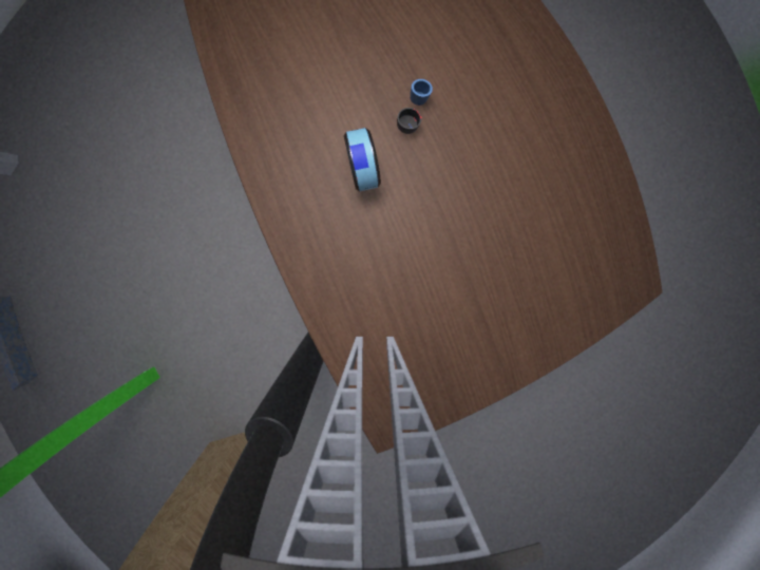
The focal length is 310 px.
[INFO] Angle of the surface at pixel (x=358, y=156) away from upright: 81 degrees
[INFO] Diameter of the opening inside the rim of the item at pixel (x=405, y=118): 3.2 cm
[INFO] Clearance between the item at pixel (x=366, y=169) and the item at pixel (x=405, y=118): 4.9 cm
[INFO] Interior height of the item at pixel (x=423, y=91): 3.4 cm
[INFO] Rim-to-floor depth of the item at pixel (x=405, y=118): 2.3 cm
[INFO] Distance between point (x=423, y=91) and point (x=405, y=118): 5.7 cm
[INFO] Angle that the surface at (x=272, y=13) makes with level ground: 0 degrees
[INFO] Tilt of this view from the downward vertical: 8 degrees
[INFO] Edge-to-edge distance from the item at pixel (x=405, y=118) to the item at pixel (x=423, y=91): 1.9 cm
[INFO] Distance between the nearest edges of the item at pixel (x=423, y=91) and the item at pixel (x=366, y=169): 9.6 cm
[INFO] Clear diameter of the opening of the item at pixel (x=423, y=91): 2.5 cm
